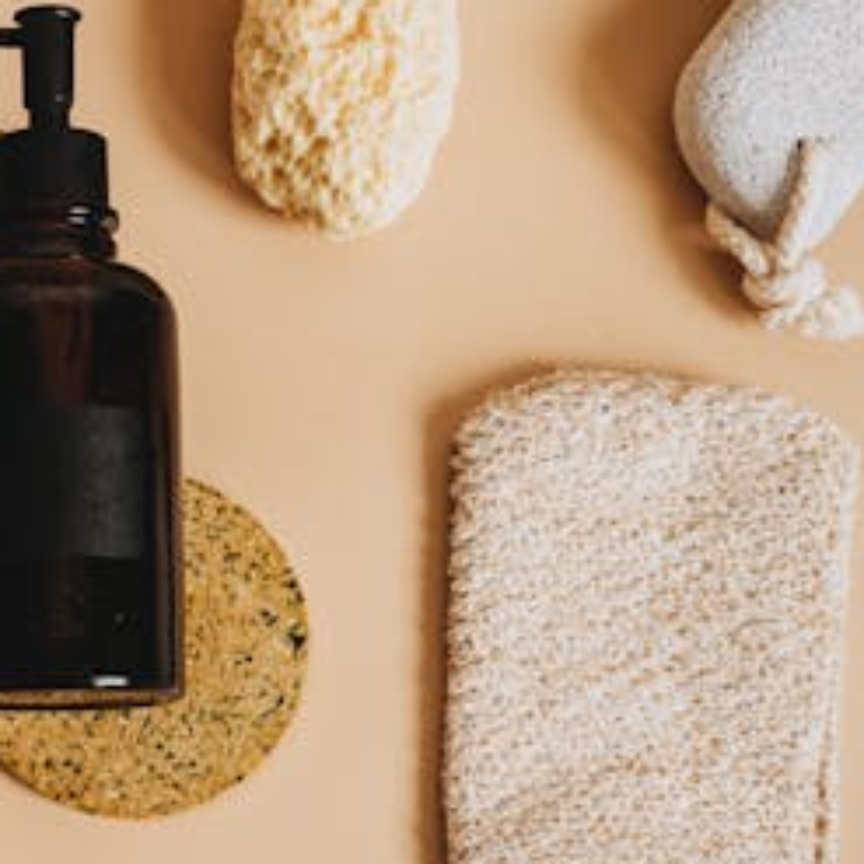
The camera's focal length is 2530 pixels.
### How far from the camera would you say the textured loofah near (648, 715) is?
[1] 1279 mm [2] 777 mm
[2] 777 mm

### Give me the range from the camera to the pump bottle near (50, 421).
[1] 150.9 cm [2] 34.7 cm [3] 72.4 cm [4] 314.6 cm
[3] 72.4 cm

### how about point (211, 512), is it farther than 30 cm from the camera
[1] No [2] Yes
[2] Yes

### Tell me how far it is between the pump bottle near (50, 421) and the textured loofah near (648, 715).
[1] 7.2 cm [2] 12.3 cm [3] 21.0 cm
[3] 21.0 cm

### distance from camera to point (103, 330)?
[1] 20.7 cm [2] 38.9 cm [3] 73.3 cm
[3] 73.3 cm

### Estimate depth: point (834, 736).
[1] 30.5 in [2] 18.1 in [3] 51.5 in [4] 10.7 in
[1] 30.5 in

